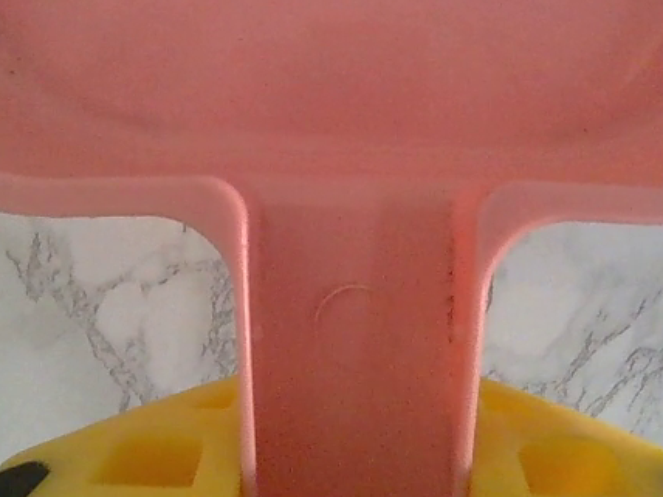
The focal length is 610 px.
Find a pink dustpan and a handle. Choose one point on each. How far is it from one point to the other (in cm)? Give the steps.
Pink dustpan: pixel (366, 64), depth ~ 9.0 cm
Handle: pixel (360, 311), depth ~ 6.5 cm
Gap in the image plane ~ 3.3 cm
Depth gap = 9.0 - 6.5 = 2.5 cm
Total distance = sqrt(gap in the image plane**2 + depth gap**2) = sqrt(3.3**2 + 2.5**2) = 4.1 cm
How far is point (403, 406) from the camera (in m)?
0.067
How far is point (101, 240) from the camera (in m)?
0.140
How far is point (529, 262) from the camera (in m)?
0.152
